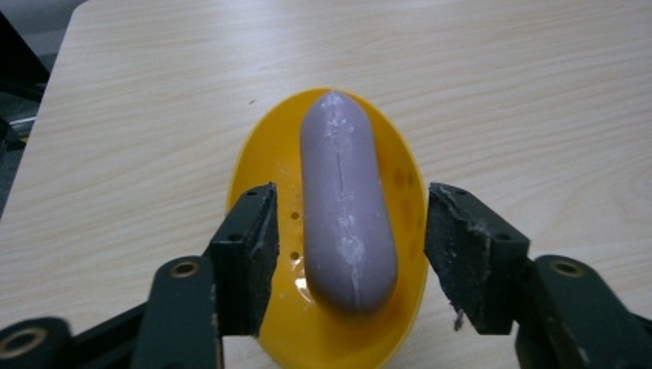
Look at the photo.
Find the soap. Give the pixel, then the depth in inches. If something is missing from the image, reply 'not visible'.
x=343, y=202, 4.7 in
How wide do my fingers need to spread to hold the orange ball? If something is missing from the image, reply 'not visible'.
not visible
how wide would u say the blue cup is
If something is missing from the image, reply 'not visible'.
not visible
